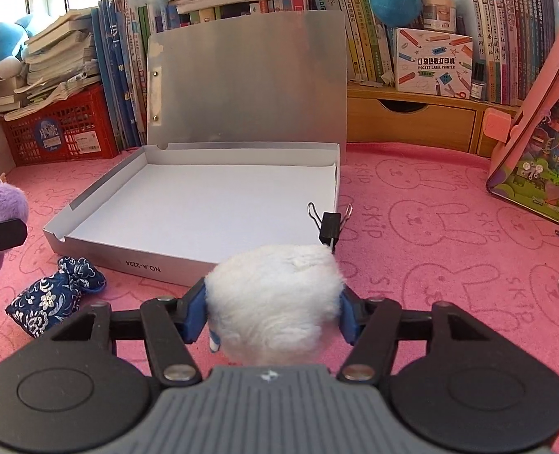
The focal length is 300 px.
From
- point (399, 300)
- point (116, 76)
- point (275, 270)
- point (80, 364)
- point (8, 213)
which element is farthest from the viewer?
point (116, 76)

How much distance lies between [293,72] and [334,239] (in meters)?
0.265

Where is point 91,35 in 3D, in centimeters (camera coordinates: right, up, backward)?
(-31.7, 32.0, -36.8)

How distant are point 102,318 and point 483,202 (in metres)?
0.383

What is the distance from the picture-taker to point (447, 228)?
0.923 feet

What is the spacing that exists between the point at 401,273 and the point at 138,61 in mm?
490

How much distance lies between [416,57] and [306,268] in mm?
385

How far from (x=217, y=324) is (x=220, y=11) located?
456mm

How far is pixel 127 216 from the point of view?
0.327 metres

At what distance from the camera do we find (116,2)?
0.341m

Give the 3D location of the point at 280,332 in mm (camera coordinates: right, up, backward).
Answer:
(1, -39, -107)

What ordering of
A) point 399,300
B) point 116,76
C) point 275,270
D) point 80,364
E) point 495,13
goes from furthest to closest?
point 116,76
point 495,13
point 399,300
point 275,270
point 80,364

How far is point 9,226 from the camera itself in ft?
0.450

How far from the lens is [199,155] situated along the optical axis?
0.415m

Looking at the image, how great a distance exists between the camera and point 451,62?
337 millimetres

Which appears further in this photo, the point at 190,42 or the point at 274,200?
the point at 190,42

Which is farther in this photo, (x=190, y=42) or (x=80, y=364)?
(x=190, y=42)

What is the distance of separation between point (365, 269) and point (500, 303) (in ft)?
0.414

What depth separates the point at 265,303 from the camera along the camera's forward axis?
112 millimetres

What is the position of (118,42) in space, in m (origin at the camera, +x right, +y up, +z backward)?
(-0.263, 0.299, -0.382)

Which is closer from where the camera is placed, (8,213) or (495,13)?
(8,213)

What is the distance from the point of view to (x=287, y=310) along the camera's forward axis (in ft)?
0.363

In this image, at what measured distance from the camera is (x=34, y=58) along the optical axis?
1.274ft
